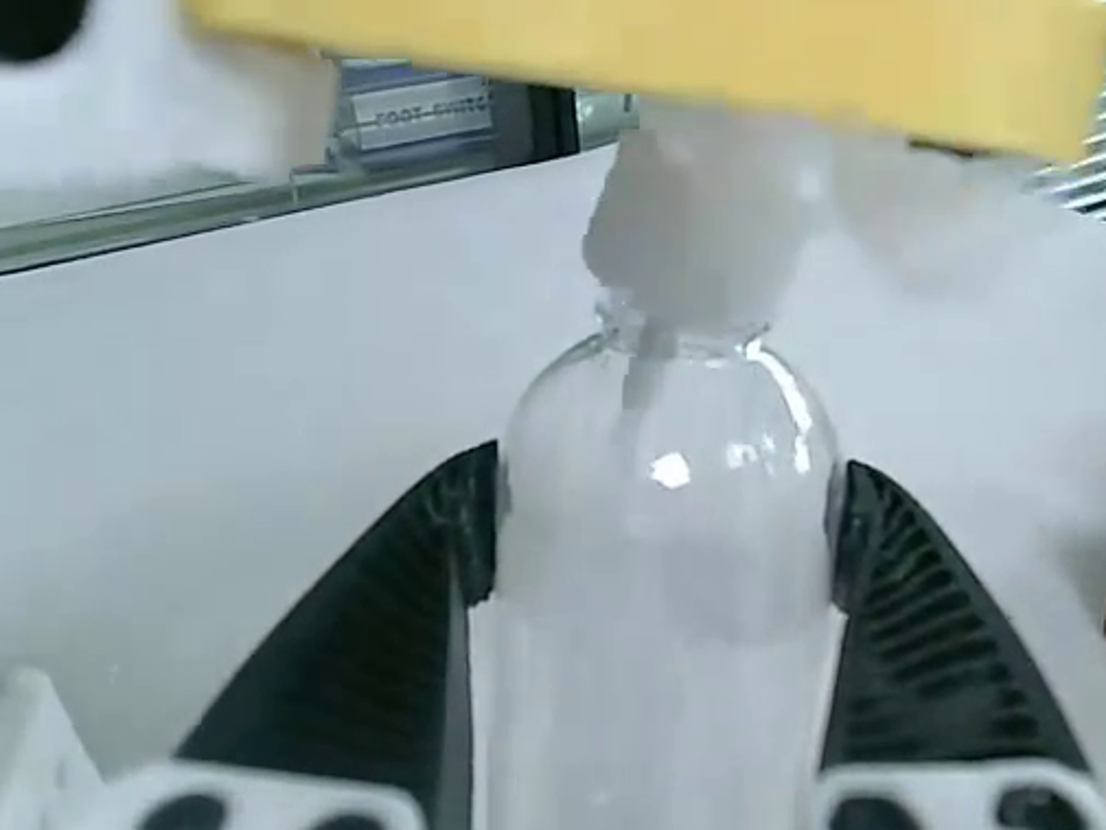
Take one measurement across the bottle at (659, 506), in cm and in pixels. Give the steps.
Actual size ≈ 4.2 cm
Edges: (501, 498), (835, 515)
Size in the image = √((835 − 501)² + (515 − 498)²) = 334 px
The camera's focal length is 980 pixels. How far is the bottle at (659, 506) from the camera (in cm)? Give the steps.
Depth = focal length × actual size ÷ size in the image = 980 × 4.2 ÷ 334 = 12.3 cm
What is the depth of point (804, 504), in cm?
12.0
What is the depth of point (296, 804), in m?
0.074
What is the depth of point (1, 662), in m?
0.284
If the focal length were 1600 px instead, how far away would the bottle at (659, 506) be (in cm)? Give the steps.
Depth = focal length × actual size ÷ size in the image = 1600 × 4.2 ÷ 334 = 20.1 cm
